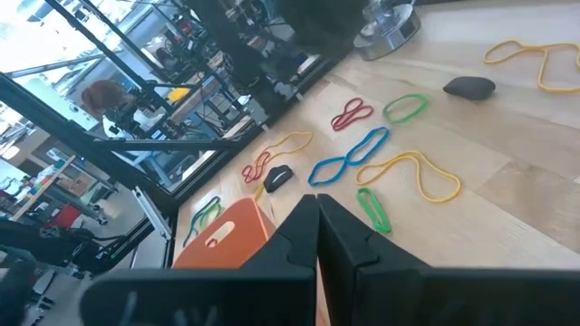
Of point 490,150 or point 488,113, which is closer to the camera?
point 490,150

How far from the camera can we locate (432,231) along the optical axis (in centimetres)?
27.2

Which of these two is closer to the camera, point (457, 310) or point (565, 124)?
point (457, 310)

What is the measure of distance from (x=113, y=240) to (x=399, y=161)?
0.762 metres

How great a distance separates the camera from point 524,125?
0.286 m

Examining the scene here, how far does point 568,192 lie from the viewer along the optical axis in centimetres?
22.4

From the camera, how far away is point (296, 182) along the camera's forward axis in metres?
0.475

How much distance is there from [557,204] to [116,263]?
0.870m

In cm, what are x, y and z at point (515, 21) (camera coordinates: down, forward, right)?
(-19.4, 40.1, 31.2)

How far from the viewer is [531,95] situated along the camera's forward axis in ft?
0.998

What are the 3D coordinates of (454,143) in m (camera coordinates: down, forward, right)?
(-0.021, 0.325, 0.184)

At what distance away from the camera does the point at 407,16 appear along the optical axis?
55.4cm

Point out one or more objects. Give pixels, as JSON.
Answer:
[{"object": "green band", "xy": [372, 208]}, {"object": "blue band", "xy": [349, 158]}]

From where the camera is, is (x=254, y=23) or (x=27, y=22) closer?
(x=254, y=23)

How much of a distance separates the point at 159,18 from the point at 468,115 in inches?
93.21

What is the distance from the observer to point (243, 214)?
376mm

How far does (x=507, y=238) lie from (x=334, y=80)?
0.502 m

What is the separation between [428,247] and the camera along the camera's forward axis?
0.264m
